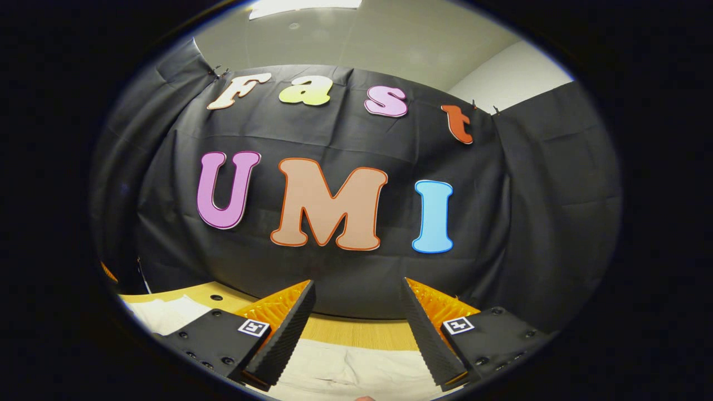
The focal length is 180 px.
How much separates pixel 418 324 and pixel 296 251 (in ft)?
1.66

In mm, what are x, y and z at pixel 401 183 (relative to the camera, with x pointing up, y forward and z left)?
(83, 590, -150)

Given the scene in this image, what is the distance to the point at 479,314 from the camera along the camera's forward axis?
6.4cm

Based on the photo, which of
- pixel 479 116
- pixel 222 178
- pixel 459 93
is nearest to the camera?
pixel 222 178

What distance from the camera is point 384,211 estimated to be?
56.8 cm

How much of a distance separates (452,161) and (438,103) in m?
0.37

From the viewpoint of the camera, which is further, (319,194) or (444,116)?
(444,116)

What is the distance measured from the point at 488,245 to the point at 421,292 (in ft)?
2.44

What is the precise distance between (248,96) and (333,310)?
105.3 centimetres

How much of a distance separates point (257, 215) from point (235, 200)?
0.10 m

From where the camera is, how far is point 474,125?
0.73m

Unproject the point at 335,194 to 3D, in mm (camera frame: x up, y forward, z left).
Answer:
(36, 543, 67)

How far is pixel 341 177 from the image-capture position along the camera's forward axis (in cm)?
55.1

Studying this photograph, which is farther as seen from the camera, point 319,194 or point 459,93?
point 459,93

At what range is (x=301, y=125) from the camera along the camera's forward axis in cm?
54.3

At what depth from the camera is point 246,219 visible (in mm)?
501

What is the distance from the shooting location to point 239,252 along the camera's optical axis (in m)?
0.51

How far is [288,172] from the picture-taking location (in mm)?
523

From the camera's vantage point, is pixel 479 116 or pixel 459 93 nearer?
pixel 479 116

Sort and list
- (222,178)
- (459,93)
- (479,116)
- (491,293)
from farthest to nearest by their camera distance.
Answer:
(459,93), (479,116), (491,293), (222,178)

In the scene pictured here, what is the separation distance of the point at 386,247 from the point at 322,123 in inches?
20.82

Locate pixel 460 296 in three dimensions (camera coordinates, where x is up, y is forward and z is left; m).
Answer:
(-0.446, 0.573, -0.441)

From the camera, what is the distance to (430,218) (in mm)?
591
